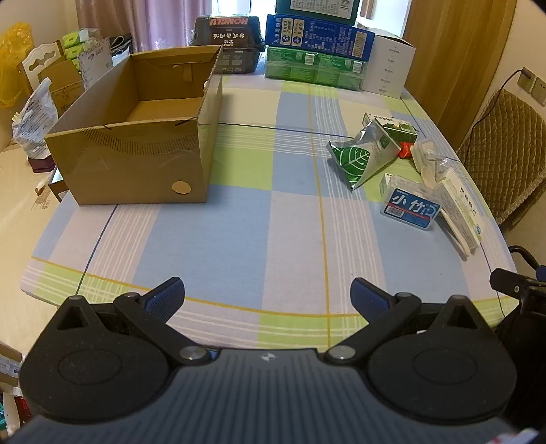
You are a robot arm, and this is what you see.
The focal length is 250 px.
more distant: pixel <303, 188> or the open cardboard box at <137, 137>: pixel <303, 188>
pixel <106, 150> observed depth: 0.24 m
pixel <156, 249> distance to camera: 0.28 m
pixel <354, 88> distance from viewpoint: 0.61 m
